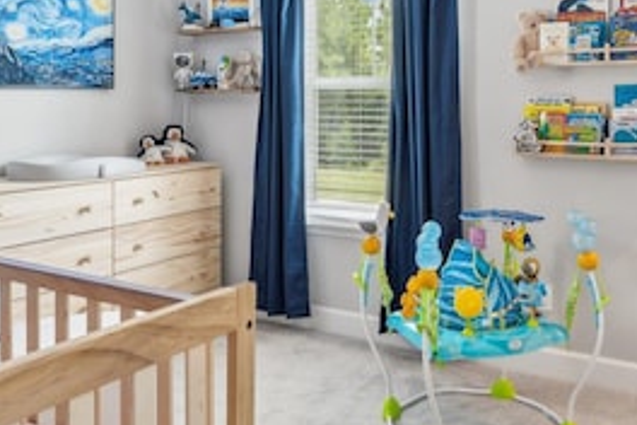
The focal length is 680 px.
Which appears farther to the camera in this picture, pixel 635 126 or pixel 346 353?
pixel 346 353

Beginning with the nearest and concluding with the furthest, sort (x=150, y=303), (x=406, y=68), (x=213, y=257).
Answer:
(x=150, y=303)
(x=406, y=68)
(x=213, y=257)

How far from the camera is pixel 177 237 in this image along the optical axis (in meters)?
3.89

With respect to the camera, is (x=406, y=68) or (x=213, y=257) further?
(x=213, y=257)

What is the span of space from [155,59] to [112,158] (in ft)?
2.56

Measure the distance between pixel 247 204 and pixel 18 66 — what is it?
1.42 m

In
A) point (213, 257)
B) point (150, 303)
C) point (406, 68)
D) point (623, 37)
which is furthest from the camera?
point (213, 257)

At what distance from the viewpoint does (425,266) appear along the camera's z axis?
7.79 feet

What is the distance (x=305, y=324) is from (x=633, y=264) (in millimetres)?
1828

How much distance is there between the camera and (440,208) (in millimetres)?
3260

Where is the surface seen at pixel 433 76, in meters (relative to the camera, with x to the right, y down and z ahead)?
(0.56, -0.67, 3.19)

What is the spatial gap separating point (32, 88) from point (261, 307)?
1.70 metres

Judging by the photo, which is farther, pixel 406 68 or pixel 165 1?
pixel 165 1

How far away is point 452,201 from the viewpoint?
3.23m

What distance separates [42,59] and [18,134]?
15.9 inches

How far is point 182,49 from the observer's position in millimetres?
4218

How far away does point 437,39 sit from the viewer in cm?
316

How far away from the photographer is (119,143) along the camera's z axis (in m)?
4.08

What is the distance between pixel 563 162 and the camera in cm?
298

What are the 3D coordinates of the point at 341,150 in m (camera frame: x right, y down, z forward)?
(0.15, -0.36, 3.85)

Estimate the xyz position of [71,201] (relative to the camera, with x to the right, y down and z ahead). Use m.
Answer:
(-1.14, -0.07, 3.33)

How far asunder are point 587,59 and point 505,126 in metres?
0.51

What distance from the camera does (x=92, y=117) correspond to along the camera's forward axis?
391 cm
